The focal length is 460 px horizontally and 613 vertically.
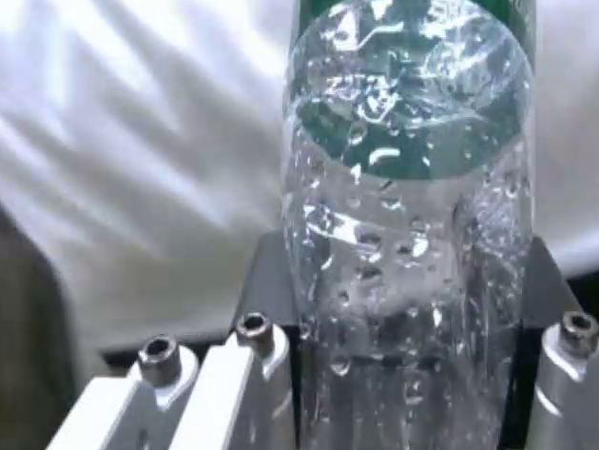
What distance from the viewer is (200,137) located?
365 mm

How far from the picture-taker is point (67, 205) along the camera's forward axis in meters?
0.420

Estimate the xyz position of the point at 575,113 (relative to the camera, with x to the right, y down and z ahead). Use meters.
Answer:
(0.179, -0.054, 0.281)

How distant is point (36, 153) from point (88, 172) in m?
0.049

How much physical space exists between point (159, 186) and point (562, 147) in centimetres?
30.4

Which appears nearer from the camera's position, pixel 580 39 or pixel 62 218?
pixel 580 39

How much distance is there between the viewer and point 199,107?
35.8cm

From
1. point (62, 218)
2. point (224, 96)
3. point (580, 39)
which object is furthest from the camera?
point (62, 218)

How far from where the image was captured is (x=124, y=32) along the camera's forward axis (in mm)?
361

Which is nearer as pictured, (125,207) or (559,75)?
(559,75)

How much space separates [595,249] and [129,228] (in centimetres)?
36.6

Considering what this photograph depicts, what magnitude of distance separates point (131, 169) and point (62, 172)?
2.59 inches

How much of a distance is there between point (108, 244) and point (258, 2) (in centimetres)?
20.9

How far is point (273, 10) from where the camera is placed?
32.6 cm

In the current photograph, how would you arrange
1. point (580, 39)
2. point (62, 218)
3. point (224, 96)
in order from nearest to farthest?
point (580, 39) < point (224, 96) < point (62, 218)

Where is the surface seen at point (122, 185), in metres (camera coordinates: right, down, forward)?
(-0.144, -0.024, 0.398)

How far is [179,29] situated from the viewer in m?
0.348

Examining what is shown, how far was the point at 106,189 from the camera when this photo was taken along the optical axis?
40.3cm

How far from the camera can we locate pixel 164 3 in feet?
1.142

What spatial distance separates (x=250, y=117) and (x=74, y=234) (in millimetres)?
190

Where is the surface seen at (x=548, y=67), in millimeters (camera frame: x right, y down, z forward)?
(158, -75, 277)

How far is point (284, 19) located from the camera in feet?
1.066

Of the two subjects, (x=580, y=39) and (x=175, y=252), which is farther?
(x=175, y=252)
